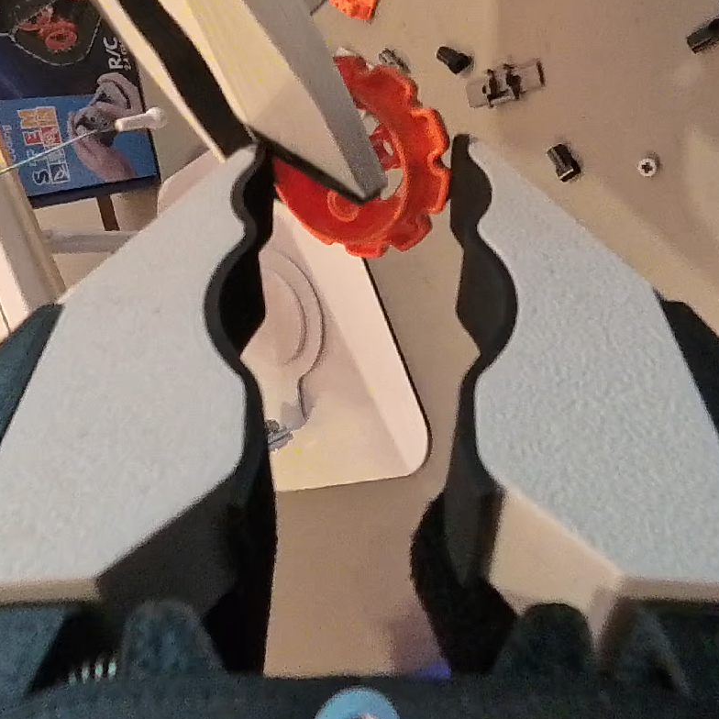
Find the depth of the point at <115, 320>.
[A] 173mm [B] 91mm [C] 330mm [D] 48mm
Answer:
[B]
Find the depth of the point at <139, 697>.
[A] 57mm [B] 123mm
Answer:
[A]
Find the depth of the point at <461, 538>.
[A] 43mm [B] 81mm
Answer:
[B]
